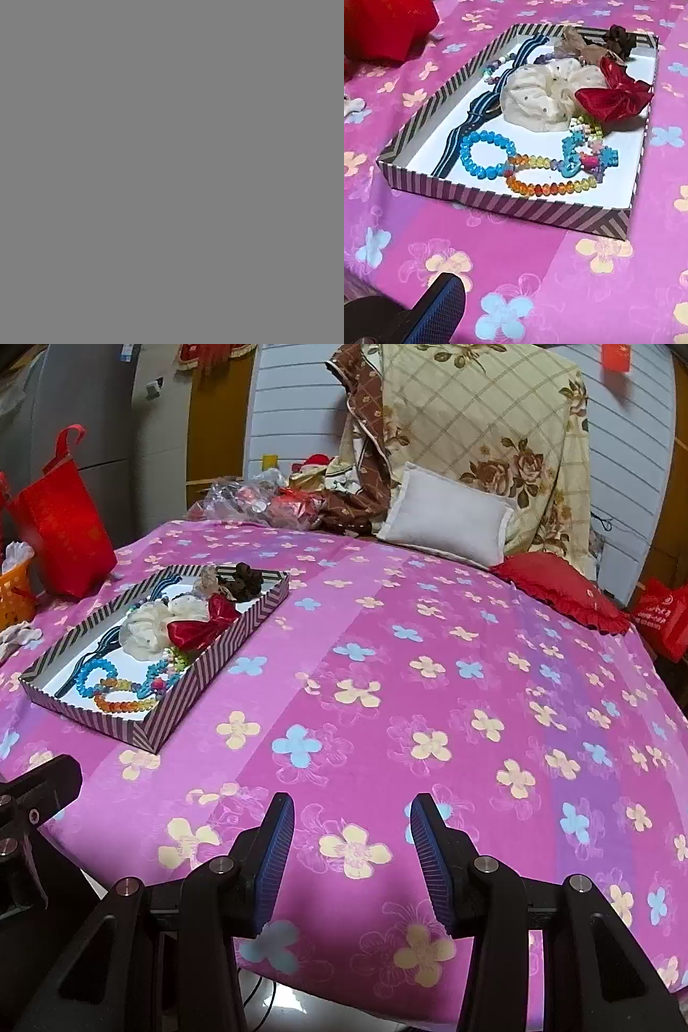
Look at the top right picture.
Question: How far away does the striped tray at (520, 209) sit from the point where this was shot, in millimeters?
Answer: About 243 millimeters.

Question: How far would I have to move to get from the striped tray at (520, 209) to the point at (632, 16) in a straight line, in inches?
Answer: About 21.0 inches.

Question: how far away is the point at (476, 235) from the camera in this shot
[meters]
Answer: About 0.255 meters.

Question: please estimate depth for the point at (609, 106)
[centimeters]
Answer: About 30.1 centimeters.

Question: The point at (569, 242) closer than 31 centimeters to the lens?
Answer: Yes.

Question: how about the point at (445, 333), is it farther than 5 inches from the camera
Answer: No.

